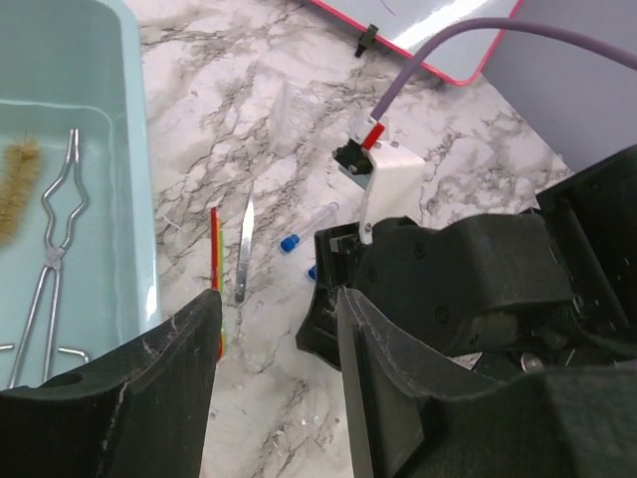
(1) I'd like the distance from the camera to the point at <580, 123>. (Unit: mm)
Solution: 687
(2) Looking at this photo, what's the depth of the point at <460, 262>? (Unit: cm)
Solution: 16.2
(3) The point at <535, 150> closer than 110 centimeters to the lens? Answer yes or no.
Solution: Yes.
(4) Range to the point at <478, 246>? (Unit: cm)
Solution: 15.8
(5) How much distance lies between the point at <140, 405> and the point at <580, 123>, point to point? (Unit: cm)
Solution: 78.6
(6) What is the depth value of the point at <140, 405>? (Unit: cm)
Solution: 6.8
